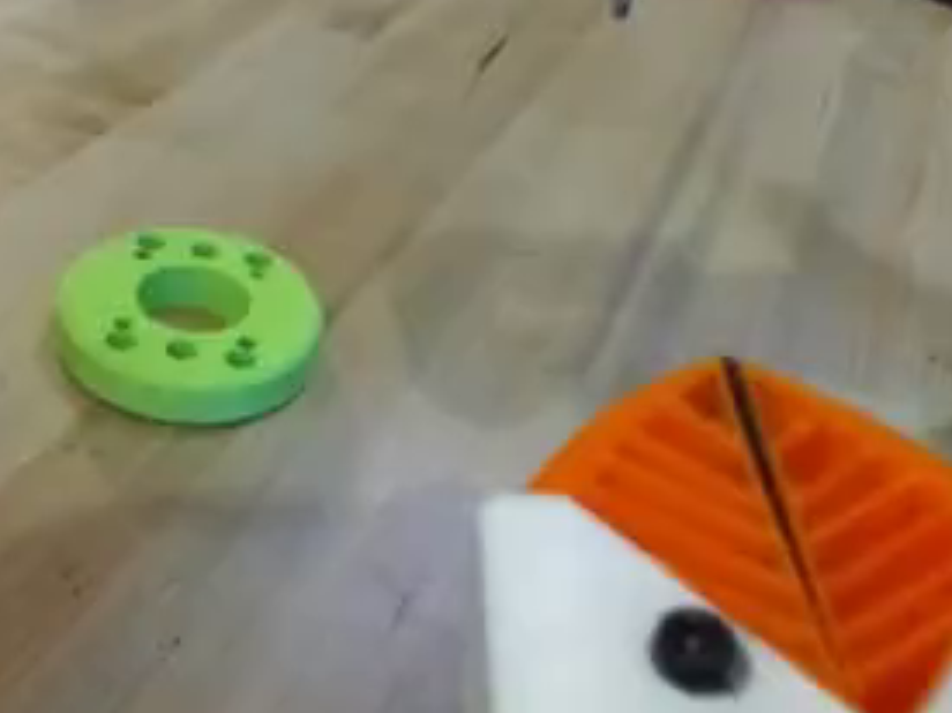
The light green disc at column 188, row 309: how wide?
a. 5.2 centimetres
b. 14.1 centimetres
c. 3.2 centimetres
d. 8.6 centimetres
d.
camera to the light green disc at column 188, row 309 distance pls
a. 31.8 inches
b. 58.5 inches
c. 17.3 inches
c.
